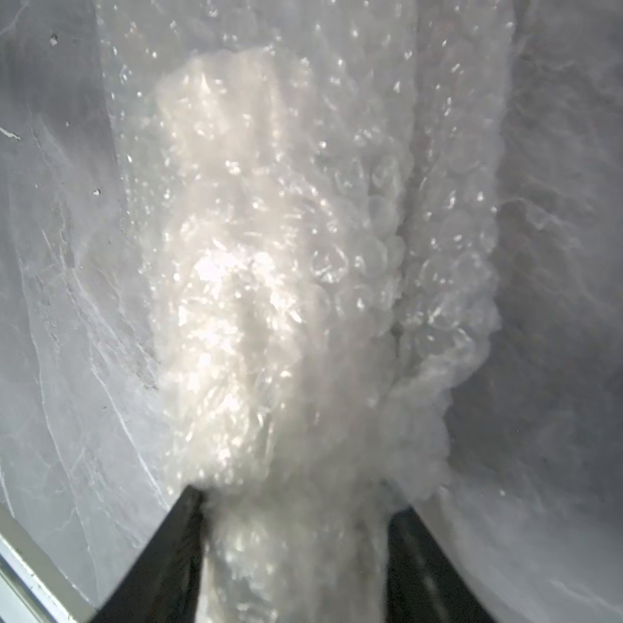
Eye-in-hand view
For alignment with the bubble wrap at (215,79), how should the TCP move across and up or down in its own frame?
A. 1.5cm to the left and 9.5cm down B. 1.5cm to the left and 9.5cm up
B
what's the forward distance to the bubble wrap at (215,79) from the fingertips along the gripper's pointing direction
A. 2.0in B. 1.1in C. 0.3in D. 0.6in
B
